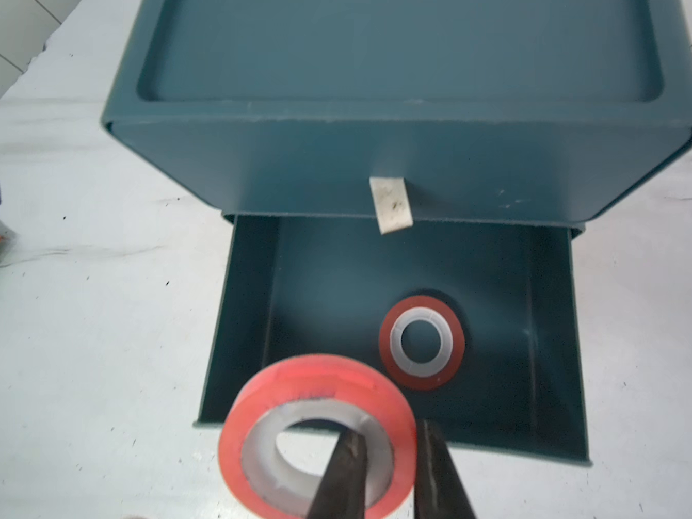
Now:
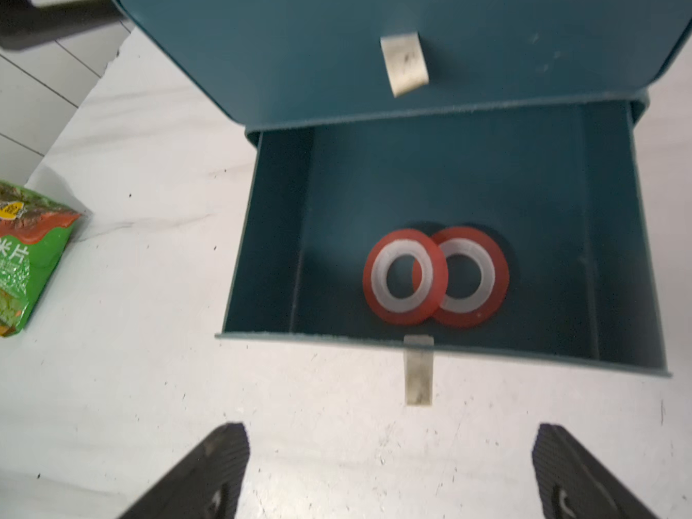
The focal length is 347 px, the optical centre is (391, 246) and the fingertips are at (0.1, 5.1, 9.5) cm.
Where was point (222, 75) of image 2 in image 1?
[210, 178]
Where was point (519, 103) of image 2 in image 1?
[483, 221]
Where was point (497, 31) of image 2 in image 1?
[471, 183]
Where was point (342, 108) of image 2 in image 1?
[323, 208]
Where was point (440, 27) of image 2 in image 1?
[424, 175]
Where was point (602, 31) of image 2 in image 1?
[554, 190]
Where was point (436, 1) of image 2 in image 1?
[422, 159]
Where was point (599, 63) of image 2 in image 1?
[550, 203]
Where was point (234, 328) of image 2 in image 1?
[210, 416]
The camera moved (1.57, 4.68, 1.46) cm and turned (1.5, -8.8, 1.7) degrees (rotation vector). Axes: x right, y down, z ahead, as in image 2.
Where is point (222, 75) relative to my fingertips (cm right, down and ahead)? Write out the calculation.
Same point in image 1: (210, 178)
Lens distortion: small
With the camera's turn undone = (210, 178) rotated by (-1.5, 8.8, -1.7) degrees = (272, 196)
Shift in y = 196 - 75 = 121 px
Pixels from centre = 196 - 246 = -50 px
Depth = (focal length * move down - pixels from centre * move ahead) / shift = (347 * 4.68 - (-50) * 1.46) / 121 = (1623.96 - (-73)) / 121 = 1696.96 / 121 = 14.0 cm
Right of the camera ≈ -6.8 cm
Down from the camera ≈ -6.5 cm
From the fingertips = (right, down, depth) - fingertips = (-6.8, -6.5, 14.0) - (0.1, 5.1, 9.5) = (-6.9, -11.6, 4.5) cm
Would closing now pinch that exact spot? no
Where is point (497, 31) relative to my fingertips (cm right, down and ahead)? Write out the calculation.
Same point in image 1: (471, 183)
Lens distortion: small
With the camera's turn undone = (471, 183) rotated by (-1.5, 8.8, -1.7) degrees = (527, 186)
Shift in y = 186 - 31 = 155 px
Pixels from centre = 186 - 246 = -60 px
Depth = (focal length * move down - pixels from centre * move ahead) / shift = (347 * 4.68 - (-60) * 1.46) / 155 = (1623.96 - (-87.6)) / 155 = 1711.56 / 155 = 11.0 cm
Right of the camera ≈ 3.4 cm
Down from the camera ≈ -6.4 cm
From the fingertips = (right, down, depth) - fingertips = (3.4, -6.4, 11.0) - (0.1, 5.1, 9.5) = (3.3, -11.5, 1.5) cm
Would closing now pinch that exact spot? no
